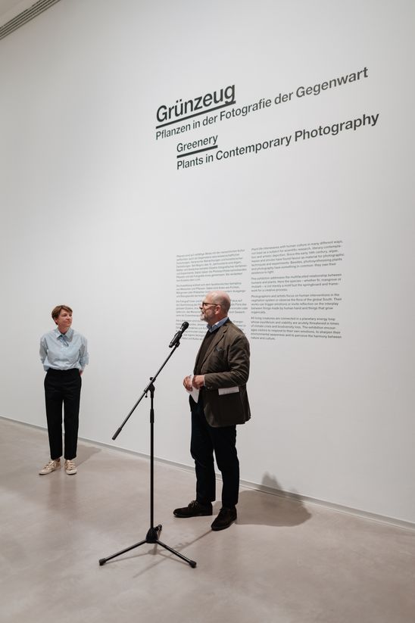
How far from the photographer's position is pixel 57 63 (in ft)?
19.5

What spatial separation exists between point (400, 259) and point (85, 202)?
3653 mm

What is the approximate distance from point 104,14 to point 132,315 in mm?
3443

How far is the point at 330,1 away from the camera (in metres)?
3.57

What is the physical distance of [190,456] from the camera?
443cm

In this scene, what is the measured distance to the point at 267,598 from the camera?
2373 mm

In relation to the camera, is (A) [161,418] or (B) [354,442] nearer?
(B) [354,442]

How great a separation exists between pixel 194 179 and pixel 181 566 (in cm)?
322

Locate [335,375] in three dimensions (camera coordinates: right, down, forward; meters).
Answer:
(0.96, 0.48, 3.53)

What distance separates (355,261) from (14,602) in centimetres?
293

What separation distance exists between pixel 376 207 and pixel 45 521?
3178 mm

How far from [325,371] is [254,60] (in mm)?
2673

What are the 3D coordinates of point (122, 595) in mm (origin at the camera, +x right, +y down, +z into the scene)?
(-428, 1426, 2379)

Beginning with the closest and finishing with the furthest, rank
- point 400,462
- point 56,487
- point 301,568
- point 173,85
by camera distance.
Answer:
point 301,568
point 400,462
point 56,487
point 173,85

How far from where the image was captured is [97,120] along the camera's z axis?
213 inches

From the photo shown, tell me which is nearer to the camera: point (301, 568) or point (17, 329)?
point (301, 568)

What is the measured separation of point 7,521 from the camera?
3.25 meters

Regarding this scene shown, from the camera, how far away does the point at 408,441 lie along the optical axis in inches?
127

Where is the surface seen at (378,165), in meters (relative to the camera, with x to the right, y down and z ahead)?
(1.21, -1.03, 3.36)

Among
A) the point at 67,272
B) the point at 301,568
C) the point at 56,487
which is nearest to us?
the point at 301,568

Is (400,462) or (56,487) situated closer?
(400,462)

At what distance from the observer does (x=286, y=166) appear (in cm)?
382

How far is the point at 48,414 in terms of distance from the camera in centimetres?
437
